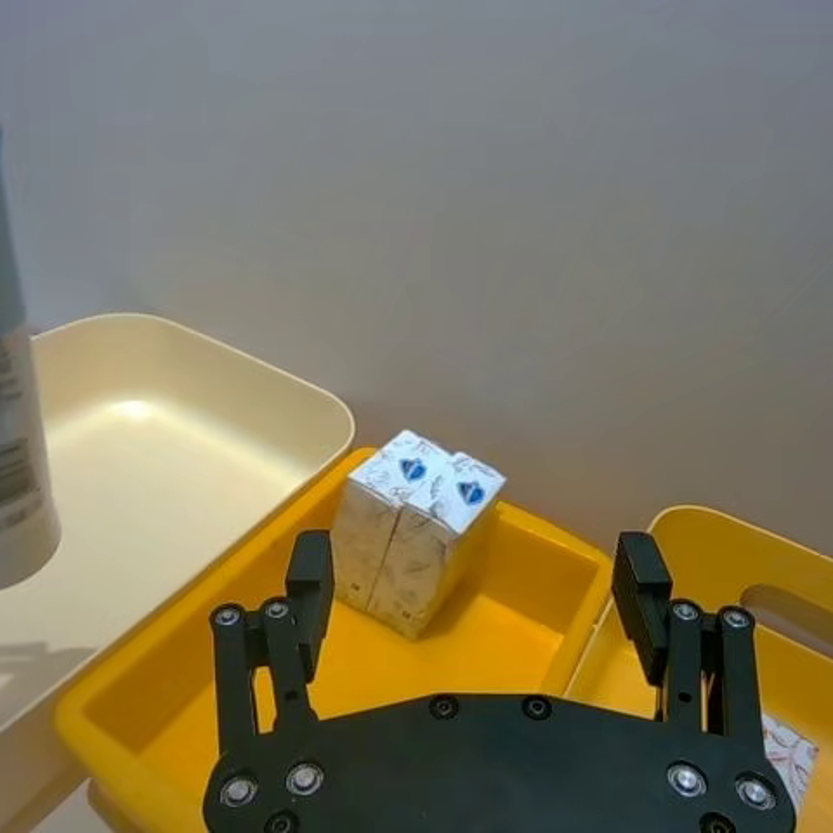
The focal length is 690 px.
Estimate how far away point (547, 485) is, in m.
0.429
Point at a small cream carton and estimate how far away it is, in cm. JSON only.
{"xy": [436, 538], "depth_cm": 36.2}
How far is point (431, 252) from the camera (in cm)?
39.8
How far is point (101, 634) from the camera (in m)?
0.387
